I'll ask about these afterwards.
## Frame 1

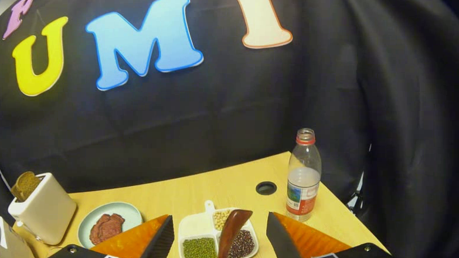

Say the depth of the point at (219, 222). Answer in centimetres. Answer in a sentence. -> The point at (219, 222) has a depth from the camera of 35.7 cm.
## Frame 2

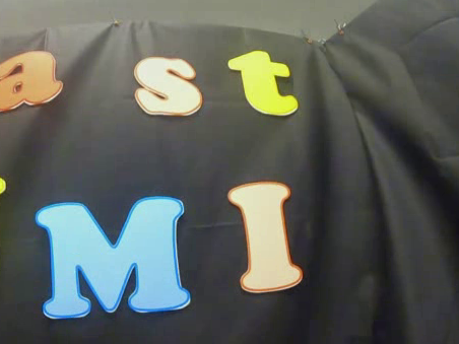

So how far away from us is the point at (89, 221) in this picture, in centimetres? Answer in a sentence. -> In camera coordinates, the point at (89, 221) has a depth of 70.7 cm.
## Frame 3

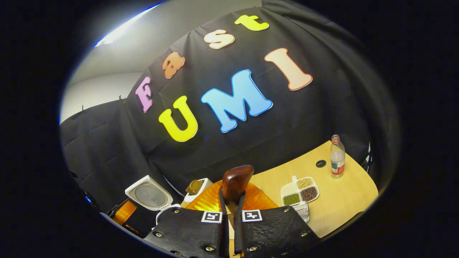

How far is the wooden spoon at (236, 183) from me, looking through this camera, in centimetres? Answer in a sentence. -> The wooden spoon at (236, 183) has a depth from the camera of 9.2 cm.
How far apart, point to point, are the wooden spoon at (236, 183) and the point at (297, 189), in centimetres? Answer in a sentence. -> The distance separating the wooden spoon at (236, 183) and the point at (297, 189) is roughly 46.9 cm.
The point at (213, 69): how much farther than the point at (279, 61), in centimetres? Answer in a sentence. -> The extra depth of the point at (213, 69) over the point at (279, 61) is 11.6 cm.
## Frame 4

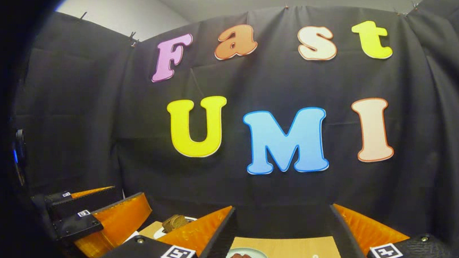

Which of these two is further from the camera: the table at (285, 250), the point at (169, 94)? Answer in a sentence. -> Between the point at (169, 94) and the table at (285, 250), the one that lies farther from the camera is the point at (169, 94).
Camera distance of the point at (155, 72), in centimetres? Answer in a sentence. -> The camera is separated from the point at (155, 72) by 99.7 cm.
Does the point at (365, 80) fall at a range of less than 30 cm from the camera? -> No.
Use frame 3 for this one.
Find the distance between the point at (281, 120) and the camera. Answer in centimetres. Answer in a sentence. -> The point at (281, 120) is at a depth of 59.8 cm.
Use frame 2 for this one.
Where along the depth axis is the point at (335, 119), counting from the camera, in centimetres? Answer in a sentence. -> The point at (335, 119) is at a depth of 108.3 cm.
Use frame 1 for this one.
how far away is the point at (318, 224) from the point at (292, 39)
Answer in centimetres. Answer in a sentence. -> The distance separating the point at (292, 39) and the point at (318, 224) is roughly 61.2 cm.
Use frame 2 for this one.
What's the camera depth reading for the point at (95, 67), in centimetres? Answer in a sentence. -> In camera coordinates, the point at (95, 67) has a depth of 90.1 cm.
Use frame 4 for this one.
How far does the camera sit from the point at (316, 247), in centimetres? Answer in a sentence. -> The depth of the point at (316, 247) is 53.5 cm.
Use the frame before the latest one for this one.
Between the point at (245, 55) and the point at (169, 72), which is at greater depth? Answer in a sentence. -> When the point at (245, 55) and the point at (169, 72) are compared by camera distance, the farther is the point at (169, 72).
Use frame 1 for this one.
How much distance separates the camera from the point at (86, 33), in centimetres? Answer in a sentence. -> From the look of it, the point at (86, 33) is 40.7 cm from the camera.
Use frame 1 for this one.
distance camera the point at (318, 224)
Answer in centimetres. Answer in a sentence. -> The camera's distance to the point at (318, 224) comes out to 30.7 cm.
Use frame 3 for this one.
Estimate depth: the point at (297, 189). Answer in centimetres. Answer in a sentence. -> The depth of the point at (297, 189) is 37.9 cm.
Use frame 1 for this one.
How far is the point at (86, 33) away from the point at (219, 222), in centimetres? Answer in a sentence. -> The segment joining the point at (86, 33) and the point at (219, 222) has a length of 75.0 cm.
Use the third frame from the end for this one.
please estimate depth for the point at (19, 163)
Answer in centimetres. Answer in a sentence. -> The distance from the camera to the point at (19, 163) is 70.1 cm.
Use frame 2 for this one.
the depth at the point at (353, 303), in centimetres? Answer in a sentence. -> The point at (353, 303) lies at roughly 81.6 cm from the camera.
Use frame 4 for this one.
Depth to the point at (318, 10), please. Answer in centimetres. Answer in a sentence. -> In camera coordinates, the point at (318, 10) has a depth of 78.9 cm.
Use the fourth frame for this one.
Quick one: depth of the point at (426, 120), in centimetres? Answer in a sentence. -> From the lens, the point at (426, 120) is about 45.2 cm away.
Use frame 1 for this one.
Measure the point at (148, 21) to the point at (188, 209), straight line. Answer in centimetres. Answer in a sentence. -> Measured in 3D, the distance from the point at (148, 21) to the point at (188, 209) is 62.4 cm.
